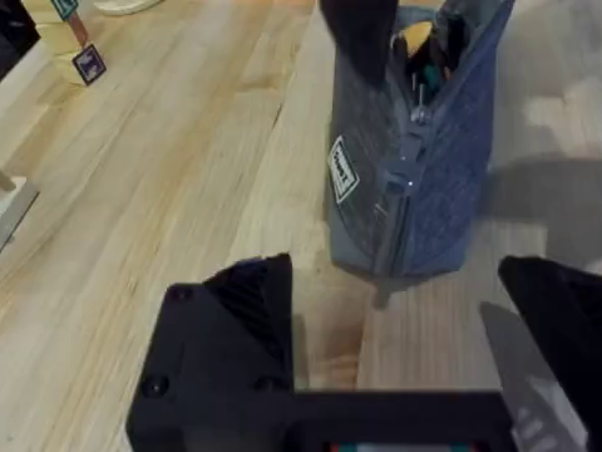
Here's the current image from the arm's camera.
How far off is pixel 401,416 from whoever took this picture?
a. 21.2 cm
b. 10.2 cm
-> b.
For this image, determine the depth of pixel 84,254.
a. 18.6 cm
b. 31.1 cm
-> b.
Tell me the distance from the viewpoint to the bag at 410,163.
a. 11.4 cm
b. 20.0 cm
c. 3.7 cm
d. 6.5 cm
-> b.
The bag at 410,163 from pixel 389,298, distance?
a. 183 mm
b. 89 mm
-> b.
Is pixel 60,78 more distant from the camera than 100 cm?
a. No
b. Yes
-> a.
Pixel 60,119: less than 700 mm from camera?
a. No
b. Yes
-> b.
